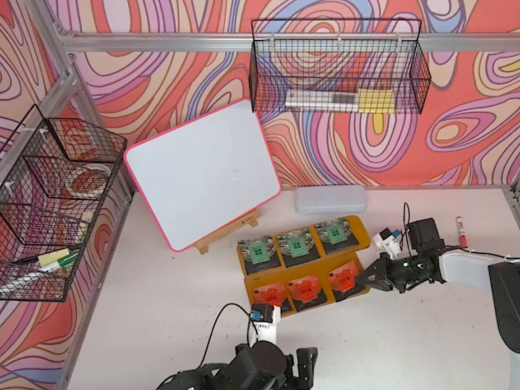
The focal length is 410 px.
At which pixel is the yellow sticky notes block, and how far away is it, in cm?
(367, 98), 93.0 cm
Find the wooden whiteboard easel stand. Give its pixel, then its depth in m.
(203, 246), 1.042 m
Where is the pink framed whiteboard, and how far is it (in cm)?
(184, 172), 91.4 cm
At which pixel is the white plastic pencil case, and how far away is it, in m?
(317, 199), 1.207 m
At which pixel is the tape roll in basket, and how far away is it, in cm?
(92, 180), 88.6 cm
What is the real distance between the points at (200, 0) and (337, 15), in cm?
29.3
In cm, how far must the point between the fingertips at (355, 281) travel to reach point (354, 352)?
16.5
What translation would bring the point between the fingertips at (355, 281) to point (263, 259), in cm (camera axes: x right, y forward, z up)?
-21.0, -9.2, 5.9
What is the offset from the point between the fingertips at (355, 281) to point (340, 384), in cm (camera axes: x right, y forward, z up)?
-4.5, -11.4, -20.2
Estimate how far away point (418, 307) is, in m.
0.987
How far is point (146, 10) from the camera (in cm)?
87.5
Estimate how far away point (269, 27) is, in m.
0.915
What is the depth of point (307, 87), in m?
1.020
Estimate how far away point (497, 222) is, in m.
1.145
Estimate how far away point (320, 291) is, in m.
0.995
